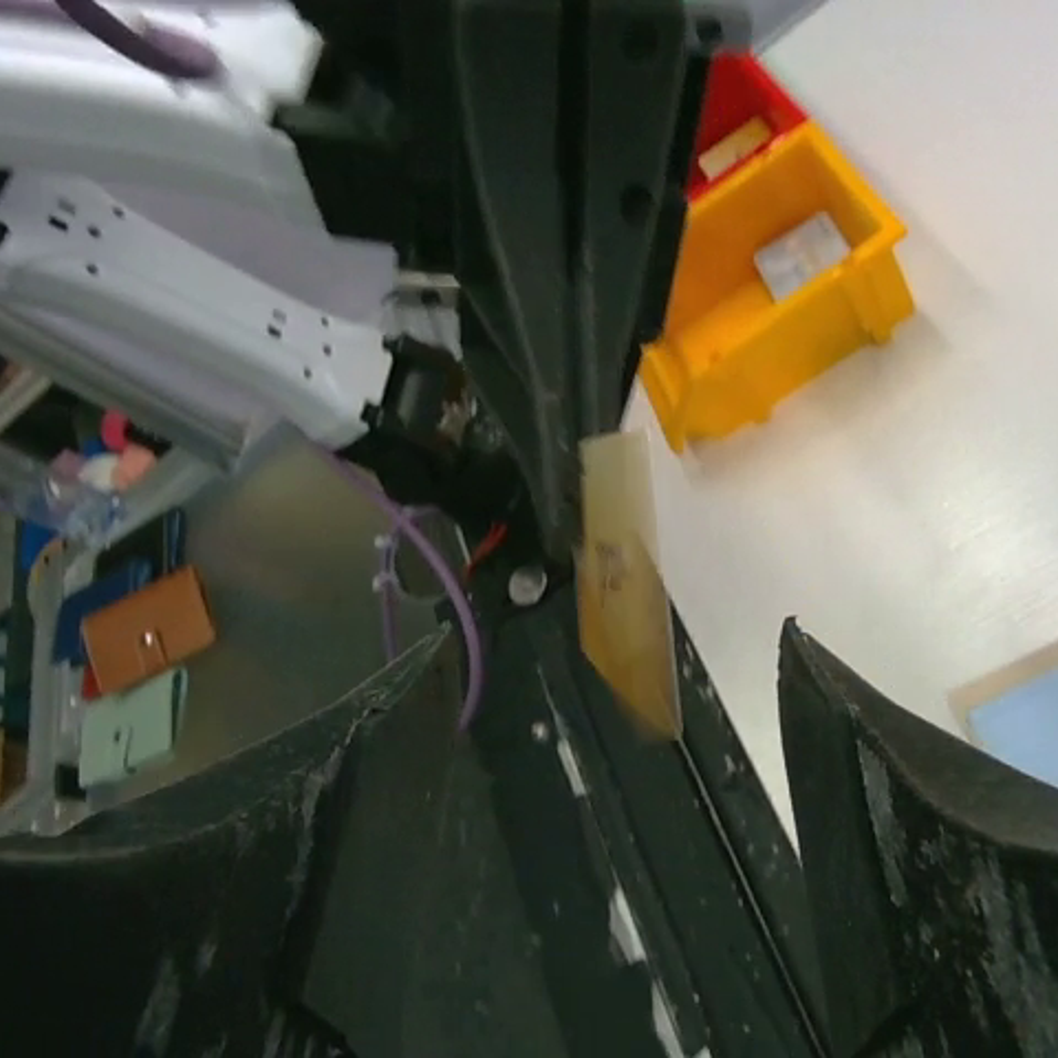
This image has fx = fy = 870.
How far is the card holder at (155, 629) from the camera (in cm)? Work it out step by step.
Actual size ≈ 10.9 cm
Edge pixels: (89, 661), (205, 603)
Apparent size = √((205 − 89)² + (661 − 603)²) = 130 px
Depth = focal length × actual size / apparent size = 870 × 10.9 / 130 = 72.9 cm
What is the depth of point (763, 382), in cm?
52.9
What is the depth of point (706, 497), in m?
0.55
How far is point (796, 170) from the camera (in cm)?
53.8
